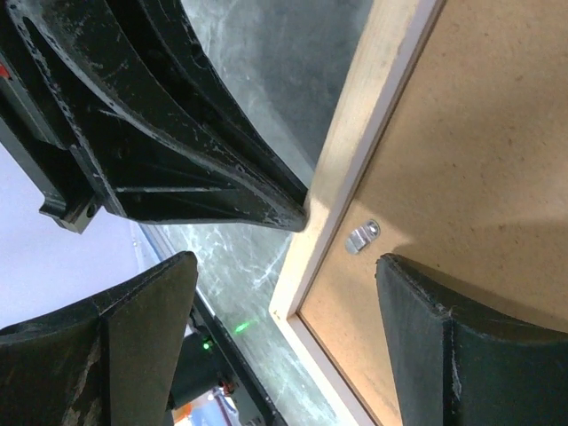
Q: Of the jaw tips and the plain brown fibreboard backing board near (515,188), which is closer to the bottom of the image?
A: The jaw tips.
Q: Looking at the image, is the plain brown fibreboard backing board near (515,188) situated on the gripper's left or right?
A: Right.
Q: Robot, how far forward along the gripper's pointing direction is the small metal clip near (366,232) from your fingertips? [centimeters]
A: 1.2 cm.
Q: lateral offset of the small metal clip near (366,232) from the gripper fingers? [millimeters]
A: Right: 32 mm.
